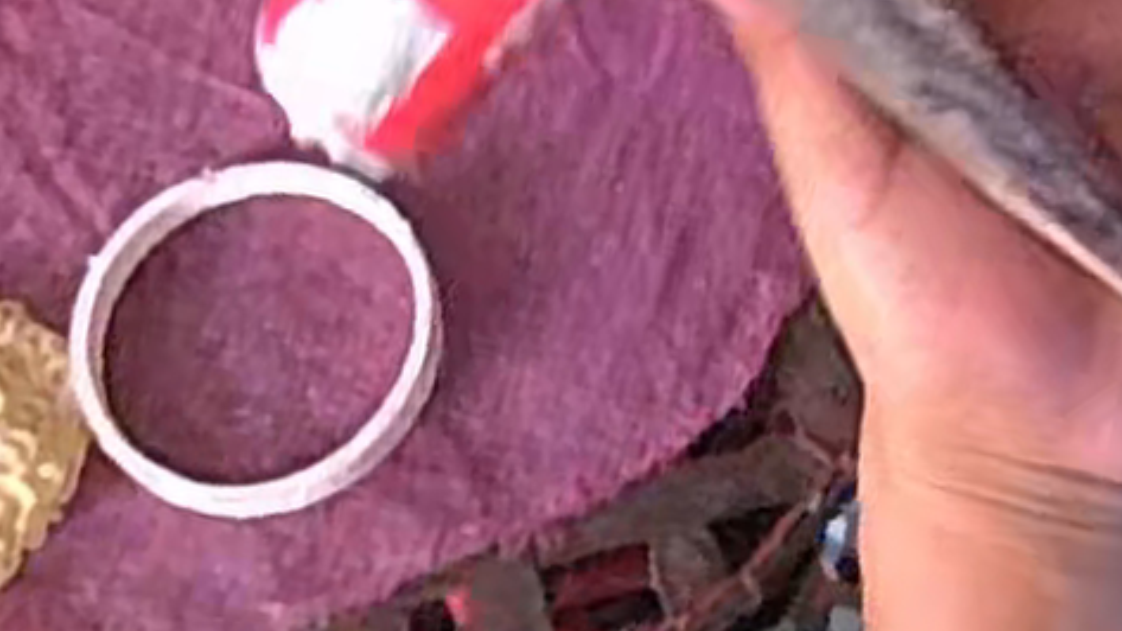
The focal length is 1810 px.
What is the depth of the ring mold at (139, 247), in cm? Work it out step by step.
Endpoints: (65, 339), (445, 339)
Actual span ≈ 9.2 cm
Span in the image = 445 - 65 = 380 px
Depth = focal length · actual span / span in the image = 1810 · 9.2 / 380 = 43.8 cm
